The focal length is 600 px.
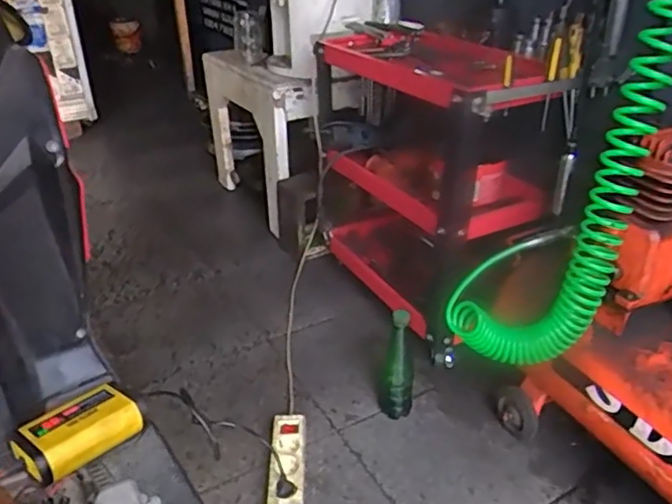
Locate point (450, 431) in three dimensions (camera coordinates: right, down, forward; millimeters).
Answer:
(200, 315, 1051)

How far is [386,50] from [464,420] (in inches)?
30.97

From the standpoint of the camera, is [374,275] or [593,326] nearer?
[593,326]

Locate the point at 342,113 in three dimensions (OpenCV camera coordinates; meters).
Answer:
(0.017, -0.346, 1.504)

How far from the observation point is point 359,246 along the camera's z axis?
1504mm

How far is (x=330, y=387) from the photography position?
1150mm

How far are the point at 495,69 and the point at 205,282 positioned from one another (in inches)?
32.43

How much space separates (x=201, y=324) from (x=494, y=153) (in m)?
0.727

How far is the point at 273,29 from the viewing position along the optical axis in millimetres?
1625

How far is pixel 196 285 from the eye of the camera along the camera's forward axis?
4.810ft

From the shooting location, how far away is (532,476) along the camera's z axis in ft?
3.191

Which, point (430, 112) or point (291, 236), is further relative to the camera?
point (291, 236)

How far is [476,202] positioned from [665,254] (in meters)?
0.417

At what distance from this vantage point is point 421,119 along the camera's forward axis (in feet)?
4.055

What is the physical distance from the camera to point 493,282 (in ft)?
3.473

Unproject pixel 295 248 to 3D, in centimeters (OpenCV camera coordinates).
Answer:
(-10.7, -0.9, 158.9)

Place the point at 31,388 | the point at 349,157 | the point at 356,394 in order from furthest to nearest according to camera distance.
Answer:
the point at 349,157 > the point at 356,394 > the point at 31,388

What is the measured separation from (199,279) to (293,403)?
19.63 inches

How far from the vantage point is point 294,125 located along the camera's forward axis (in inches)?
58.36

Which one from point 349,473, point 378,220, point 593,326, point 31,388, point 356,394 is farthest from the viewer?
point 378,220

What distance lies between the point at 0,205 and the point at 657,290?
0.836m

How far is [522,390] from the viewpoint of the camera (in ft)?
3.301

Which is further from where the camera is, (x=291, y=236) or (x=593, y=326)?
(x=291, y=236)
